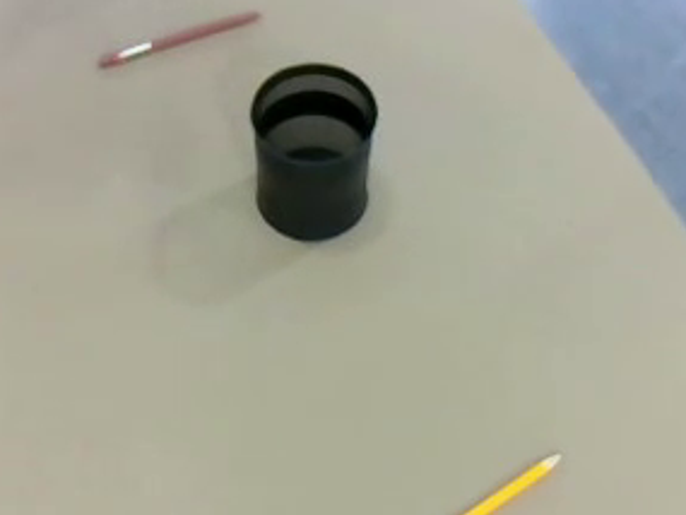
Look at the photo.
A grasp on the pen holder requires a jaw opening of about 72mm.
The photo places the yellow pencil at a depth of 556mm.
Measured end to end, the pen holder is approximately 121mm.
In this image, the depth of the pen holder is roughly 600mm.
